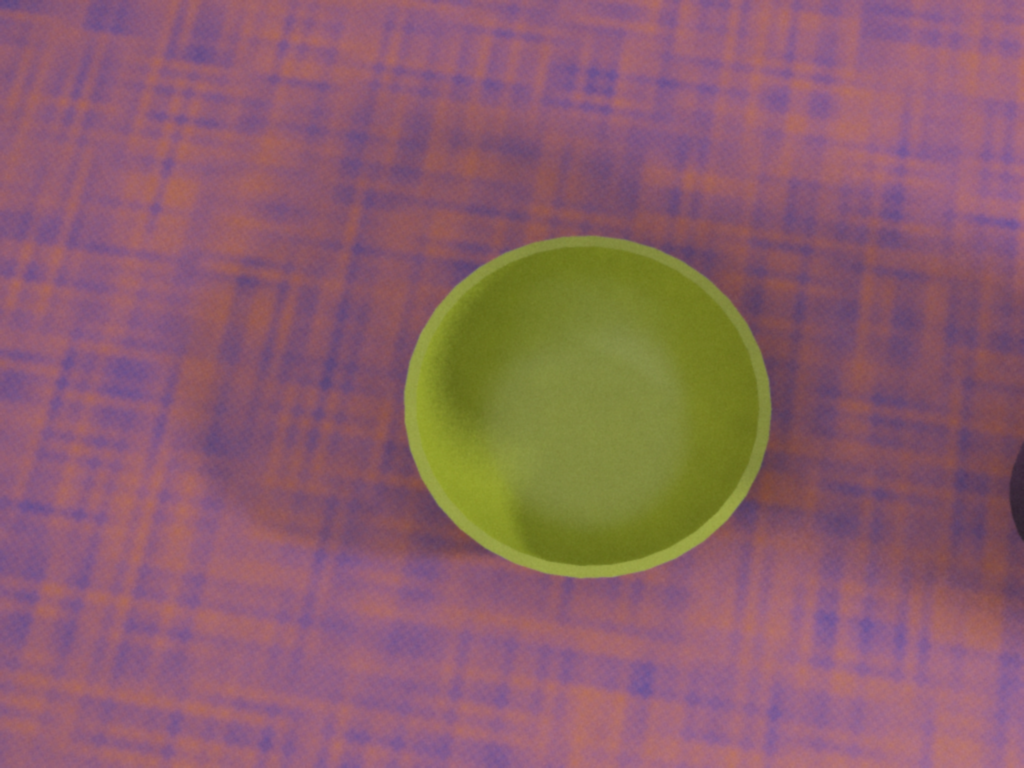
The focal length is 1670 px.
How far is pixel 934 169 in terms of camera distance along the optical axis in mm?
482

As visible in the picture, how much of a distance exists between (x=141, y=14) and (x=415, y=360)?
6.19 inches

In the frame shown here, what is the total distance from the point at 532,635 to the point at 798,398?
0.10m

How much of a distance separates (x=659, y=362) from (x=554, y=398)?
0.03 m

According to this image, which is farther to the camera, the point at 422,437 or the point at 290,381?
the point at 290,381

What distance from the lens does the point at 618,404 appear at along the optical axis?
1.483 ft

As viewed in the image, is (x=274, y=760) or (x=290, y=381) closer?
(x=274, y=760)

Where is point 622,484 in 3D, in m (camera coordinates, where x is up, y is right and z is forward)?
(-0.027, 0.029, 0.444)

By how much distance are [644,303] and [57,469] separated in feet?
0.54

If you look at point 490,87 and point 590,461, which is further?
point 490,87

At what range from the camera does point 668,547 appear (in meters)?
0.41

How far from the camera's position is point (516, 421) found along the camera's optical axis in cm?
45.1

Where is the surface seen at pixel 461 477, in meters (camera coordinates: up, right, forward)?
(-0.024, -0.013, 0.434)

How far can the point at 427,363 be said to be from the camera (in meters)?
0.43

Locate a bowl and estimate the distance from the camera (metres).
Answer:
(587, 406), 0.452 metres

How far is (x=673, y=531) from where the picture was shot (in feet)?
1.40

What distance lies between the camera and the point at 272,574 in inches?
17.31

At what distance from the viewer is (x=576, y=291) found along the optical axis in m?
0.45
